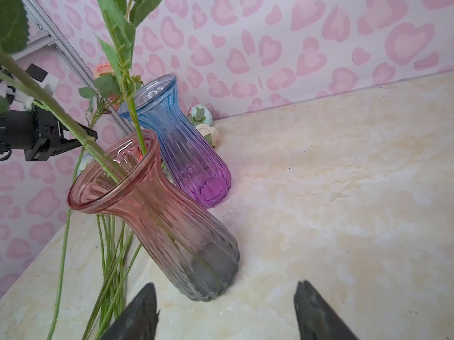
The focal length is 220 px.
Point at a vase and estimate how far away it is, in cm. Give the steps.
Location: (201, 175)
Edges: (148, 83), (217, 203)
Apparent span = sqrt((217 - 148)^2 + (203 - 83)^2) = 138 px
True span ≈ 23.5 cm
Depth = focal length * true span / apparent span = 220 * 23.5 / 138 = 37.5 cm
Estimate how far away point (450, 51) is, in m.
0.410
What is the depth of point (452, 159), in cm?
29.4
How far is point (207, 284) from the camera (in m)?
0.280
